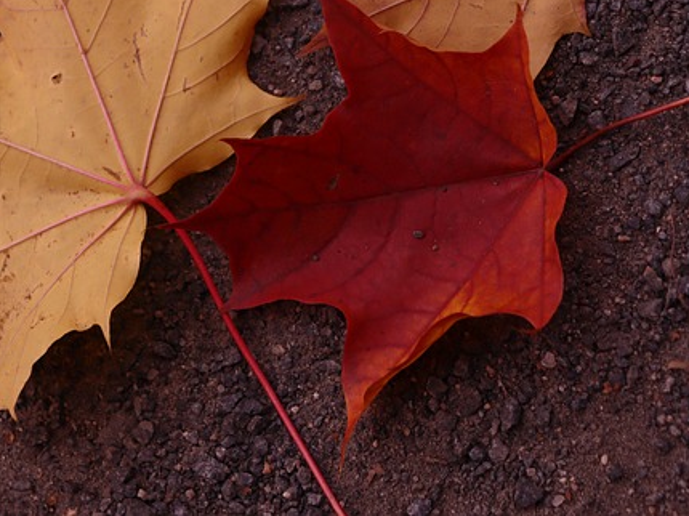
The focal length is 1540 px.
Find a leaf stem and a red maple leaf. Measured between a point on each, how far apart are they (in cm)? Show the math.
Leaf stem: at (656, 112), depth ≈ 38.9 cm
Red maple leaf: at (401, 199), depth ≈ 37.9 cm
Gap in the image plane ≈ 6.9 cm
Depth gap = 38.9 - 37.9 = 1.0 cm
Total distance = √(gap in the image plane² + depth gap²) = √(6.9² + 1.0²) = 7.0 cm
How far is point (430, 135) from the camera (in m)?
0.38
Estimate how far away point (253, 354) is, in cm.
41.4
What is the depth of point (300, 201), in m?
0.38
